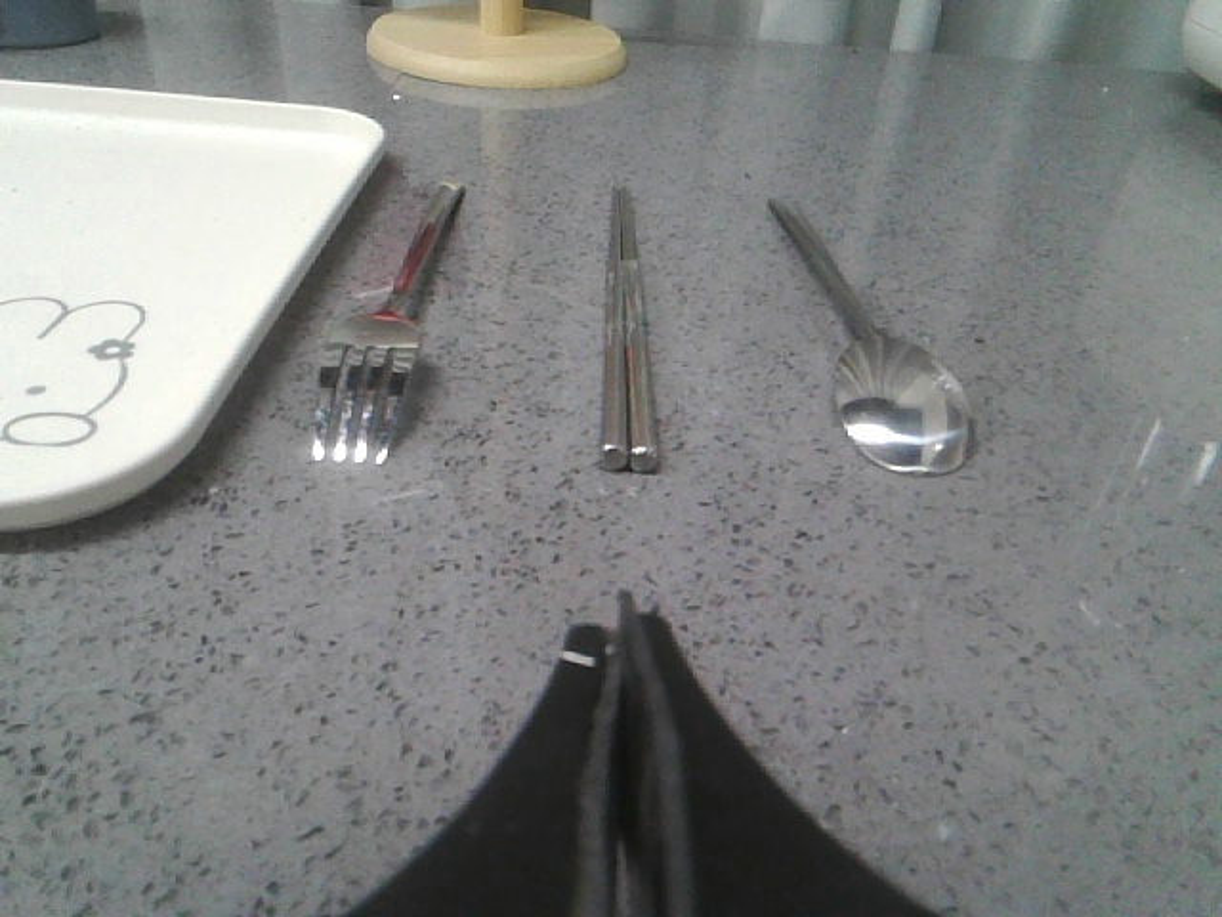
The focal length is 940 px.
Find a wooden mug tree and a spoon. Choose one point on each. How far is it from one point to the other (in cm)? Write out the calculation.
Wooden mug tree: pixel (499, 42), depth ~ 52.3 cm
Spoon: pixel (902, 405), depth ~ 26.2 cm
Offset across the image ~ 25.2 cm
Depth offset = 52.3 - 26.2 = 26.1 cm
Distance = sqrt(offset across the image**2 + depth offset**2) = sqrt(25.2**2 + 26.1**2) = 36.3 cm
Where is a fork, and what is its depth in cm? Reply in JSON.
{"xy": [375, 344], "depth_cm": 24.5}
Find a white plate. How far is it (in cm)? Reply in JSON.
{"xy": [167, 218], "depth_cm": 32.5}
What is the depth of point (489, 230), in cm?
34.4
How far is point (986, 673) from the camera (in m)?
0.19
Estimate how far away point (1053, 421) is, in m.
0.27
